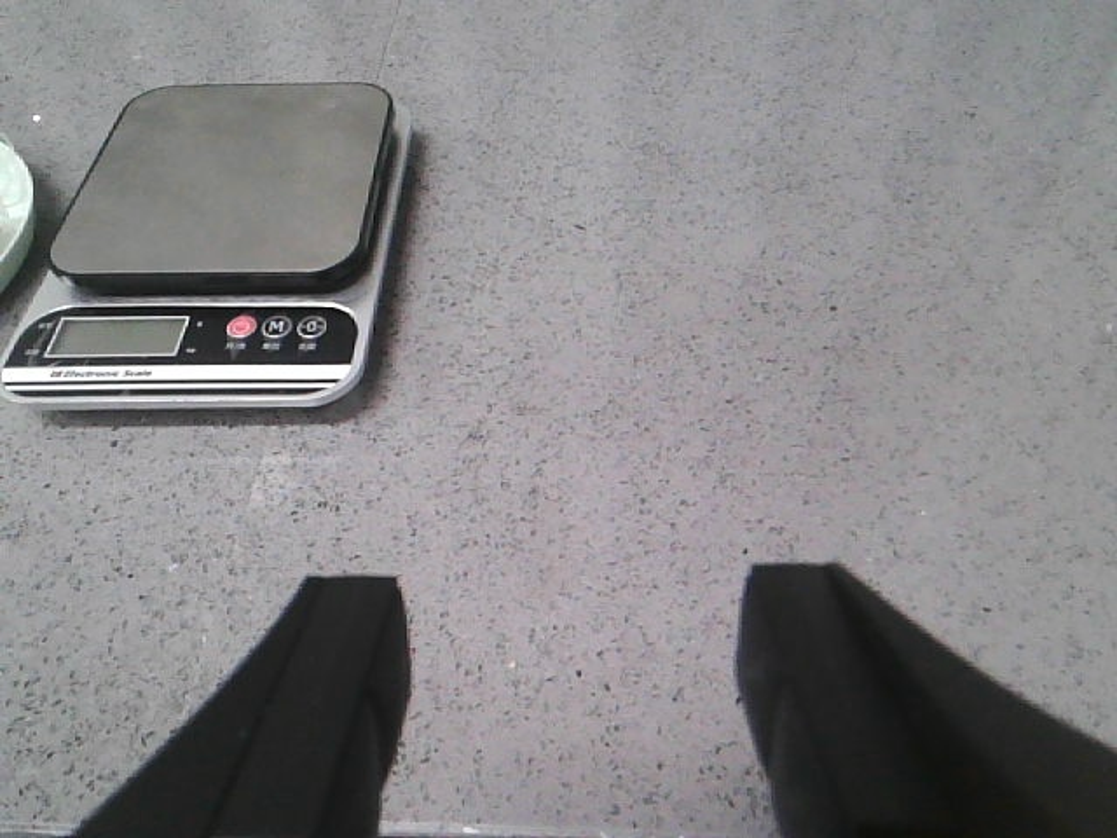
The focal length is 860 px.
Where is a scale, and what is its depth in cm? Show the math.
Location: (215, 278)
Edge pixels: (51, 247), (388, 247)
Size in the image = 388 - 51 = 337 px
Real size ≈ 14.1 cm
Distance = focal length * real size / size in the image = 860 * 14.1 / 337 = 36.0 cm
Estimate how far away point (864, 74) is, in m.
0.502
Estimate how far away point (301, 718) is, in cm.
8.0
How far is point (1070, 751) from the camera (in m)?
0.070
